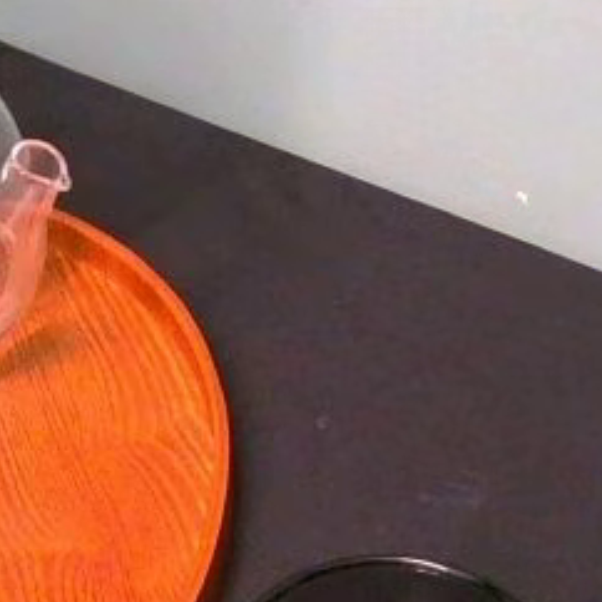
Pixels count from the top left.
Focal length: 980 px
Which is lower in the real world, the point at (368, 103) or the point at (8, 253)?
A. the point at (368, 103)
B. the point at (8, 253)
A
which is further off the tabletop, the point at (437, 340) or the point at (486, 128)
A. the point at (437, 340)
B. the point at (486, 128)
B
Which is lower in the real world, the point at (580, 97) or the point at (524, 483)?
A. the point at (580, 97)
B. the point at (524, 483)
B
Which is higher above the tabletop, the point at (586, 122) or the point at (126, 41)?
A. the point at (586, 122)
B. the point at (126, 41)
A
